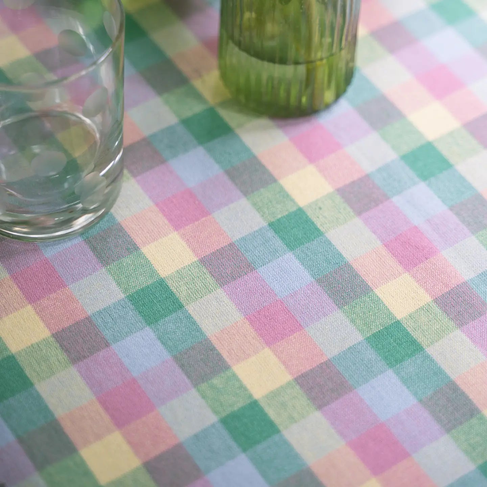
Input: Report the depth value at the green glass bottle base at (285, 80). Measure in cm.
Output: 51.6
